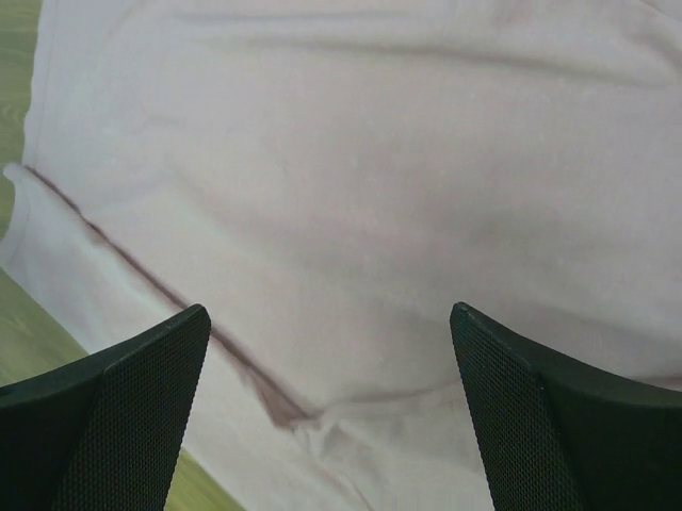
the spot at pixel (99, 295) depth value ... 35 centimetres.
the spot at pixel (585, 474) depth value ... 7 centimetres.
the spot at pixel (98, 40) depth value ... 32 centimetres.
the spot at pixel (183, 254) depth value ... 29 centimetres.
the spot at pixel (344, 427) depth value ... 24 centimetres.
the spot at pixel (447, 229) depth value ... 20 centimetres.
